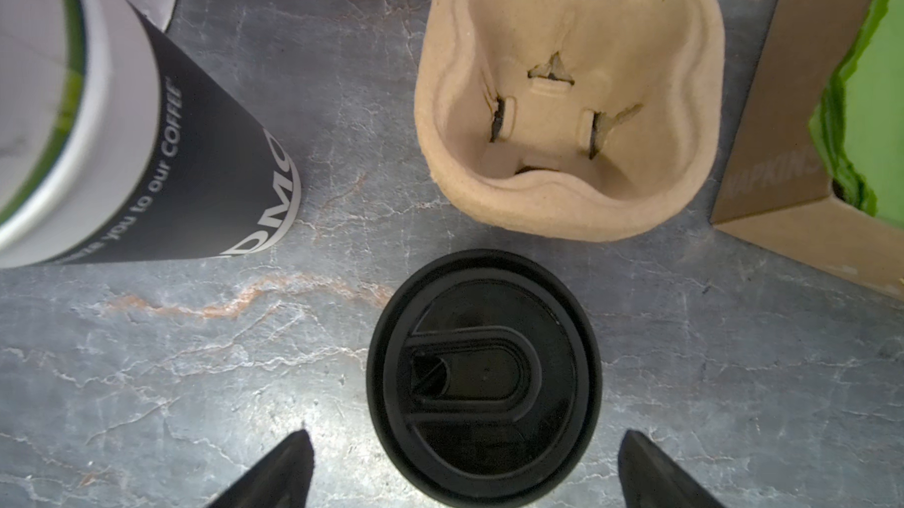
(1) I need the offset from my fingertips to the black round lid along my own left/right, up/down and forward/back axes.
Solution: 8 millimeters right, 0 millimeters up, 30 millimeters forward
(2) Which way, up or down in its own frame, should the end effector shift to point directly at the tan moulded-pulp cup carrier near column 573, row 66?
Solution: up
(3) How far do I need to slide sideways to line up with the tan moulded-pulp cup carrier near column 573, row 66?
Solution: 53 millimeters right
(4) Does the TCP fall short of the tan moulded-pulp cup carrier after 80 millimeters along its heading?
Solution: yes
